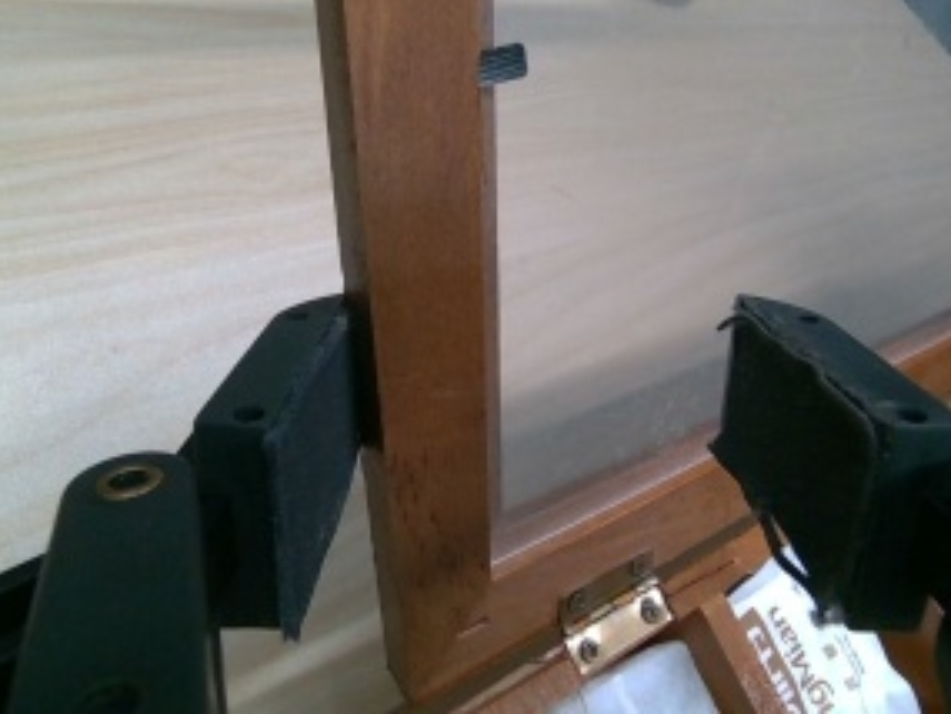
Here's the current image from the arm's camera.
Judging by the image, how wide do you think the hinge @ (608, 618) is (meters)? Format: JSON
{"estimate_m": 0.014}
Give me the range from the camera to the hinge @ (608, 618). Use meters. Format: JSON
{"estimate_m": 0.138}
